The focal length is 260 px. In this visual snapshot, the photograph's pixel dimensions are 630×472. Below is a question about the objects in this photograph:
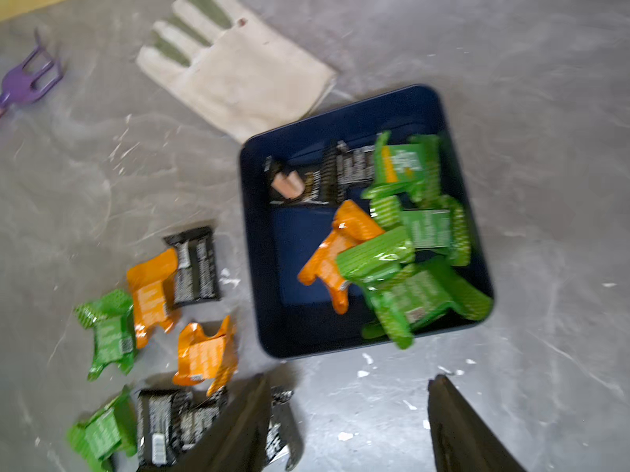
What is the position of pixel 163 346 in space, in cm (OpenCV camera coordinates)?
(-16.5, 11.4, 31.1)

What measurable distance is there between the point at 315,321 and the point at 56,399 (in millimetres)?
326

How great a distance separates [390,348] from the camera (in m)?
0.243

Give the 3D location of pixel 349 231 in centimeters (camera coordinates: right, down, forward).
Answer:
(3.5, -0.4, 25.8)

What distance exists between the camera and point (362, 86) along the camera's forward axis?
0.968 ft

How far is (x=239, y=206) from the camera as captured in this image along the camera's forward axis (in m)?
0.313

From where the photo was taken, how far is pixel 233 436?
0.245 ft

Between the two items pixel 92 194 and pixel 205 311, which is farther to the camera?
pixel 92 194

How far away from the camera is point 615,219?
20.6 cm

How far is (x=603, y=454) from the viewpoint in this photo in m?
0.186

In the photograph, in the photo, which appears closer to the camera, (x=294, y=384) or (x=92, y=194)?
(x=294, y=384)

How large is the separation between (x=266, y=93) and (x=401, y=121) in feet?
0.531

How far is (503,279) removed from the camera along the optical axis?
0.224 metres

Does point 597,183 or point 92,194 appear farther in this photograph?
point 92,194

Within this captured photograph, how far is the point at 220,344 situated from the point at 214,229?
0.118 metres

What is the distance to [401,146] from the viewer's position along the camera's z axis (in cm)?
23.4

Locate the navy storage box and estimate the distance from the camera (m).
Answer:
(253, 253), 0.247 m

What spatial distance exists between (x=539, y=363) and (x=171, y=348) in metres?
0.361
